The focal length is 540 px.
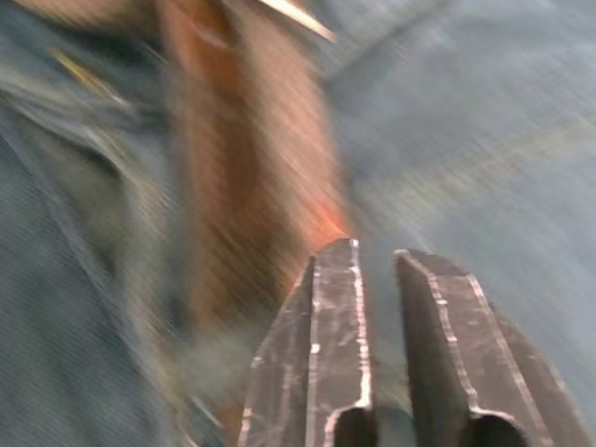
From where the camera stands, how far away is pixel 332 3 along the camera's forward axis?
19.0cm

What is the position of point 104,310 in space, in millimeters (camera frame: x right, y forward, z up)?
(-46, 135, -21)

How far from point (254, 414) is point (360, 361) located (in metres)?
0.014

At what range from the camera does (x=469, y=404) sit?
0.201 ft

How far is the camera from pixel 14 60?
0.467 ft

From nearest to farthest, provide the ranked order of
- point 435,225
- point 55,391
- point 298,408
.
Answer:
point 298,408, point 55,391, point 435,225

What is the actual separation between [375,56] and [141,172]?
3.81 inches

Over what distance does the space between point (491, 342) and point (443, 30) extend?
16.0 cm

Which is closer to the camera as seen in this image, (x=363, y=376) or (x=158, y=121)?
(x=363, y=376)

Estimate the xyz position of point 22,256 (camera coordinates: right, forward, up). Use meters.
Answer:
(-0.067, 0.137, -0.008)

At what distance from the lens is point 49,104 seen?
0.139 metres

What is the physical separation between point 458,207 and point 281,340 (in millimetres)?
122

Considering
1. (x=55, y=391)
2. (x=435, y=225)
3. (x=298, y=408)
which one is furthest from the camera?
(x=435, y=225)

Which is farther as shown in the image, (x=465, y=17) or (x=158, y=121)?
(x=465, y=17)

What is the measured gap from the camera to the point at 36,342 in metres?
0.132

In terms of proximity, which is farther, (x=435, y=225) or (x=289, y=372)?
(x=435, y=225)

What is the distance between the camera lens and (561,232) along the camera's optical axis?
183mm

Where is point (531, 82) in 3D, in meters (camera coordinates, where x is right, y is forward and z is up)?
(0.091, 0.199, 0.055)

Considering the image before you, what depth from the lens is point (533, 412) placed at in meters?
0.061

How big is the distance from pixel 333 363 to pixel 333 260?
22 mm

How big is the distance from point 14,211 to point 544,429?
130 millimetres

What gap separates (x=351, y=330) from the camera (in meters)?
0.070

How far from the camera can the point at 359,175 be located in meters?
0.173
